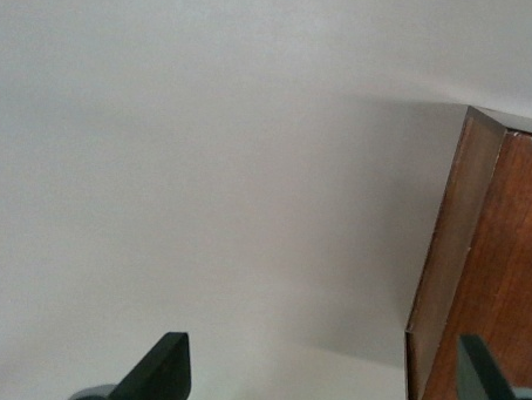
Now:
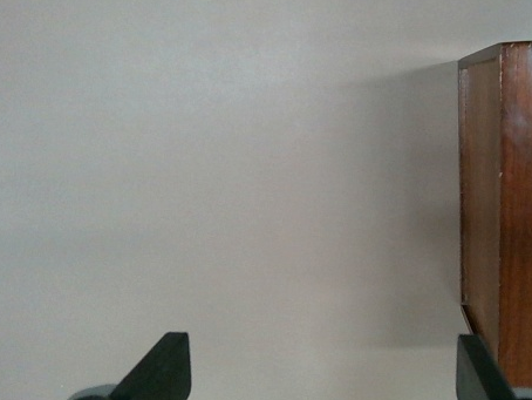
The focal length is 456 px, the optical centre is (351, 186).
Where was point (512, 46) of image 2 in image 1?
[516, 135]
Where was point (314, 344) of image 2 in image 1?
[259, 328]
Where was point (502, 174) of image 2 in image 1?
[470, 249]
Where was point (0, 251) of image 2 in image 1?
out of view
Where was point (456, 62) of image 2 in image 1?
[466, 107]
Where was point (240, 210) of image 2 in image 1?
[220, 187]
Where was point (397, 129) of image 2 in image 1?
[392, 153]
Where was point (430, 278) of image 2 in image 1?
[383, 299]
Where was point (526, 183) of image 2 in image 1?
[491, 263]
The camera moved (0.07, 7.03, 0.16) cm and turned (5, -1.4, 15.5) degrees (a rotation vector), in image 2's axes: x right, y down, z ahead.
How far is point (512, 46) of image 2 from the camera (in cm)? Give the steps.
Match in image 1: (516, 135)
Lens distortion: small
Without the rotation = (516, 135) rotated by (-5, 1.4, -15.5) degrees = (513, 131)
Disparity in y = 131 - 46 = 85 px
Pixels from centre = 131 - 186 = -55 px
Depth = (focal length * move down - pixels from centre * move ahead) / disparity = (456 * 7.03 - (-55) * 0.16) / 85 = (3205.68 - (-8.8)) / 85 = 3214.48 / 85 = 37.8 cm
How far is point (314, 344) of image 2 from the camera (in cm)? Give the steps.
Match in image 1: (259, 328)
Lens distortion: small
Without the rotation = (259, 328) rotated by (-5, 1.4, -15.5) degrees = (315, 391)
Disparity in y = 391 - 344 = 47 px
Pixels from centre = 391 - 186 = 205 px
Depth = (focal length * move down - pixels from centre * move ahead) / disparity = (456 * 7.03 - 205 * 0.16) / 47 = (3205.68 - 32.8) / 47 = 3172.88 / 47 = 67.5 cm
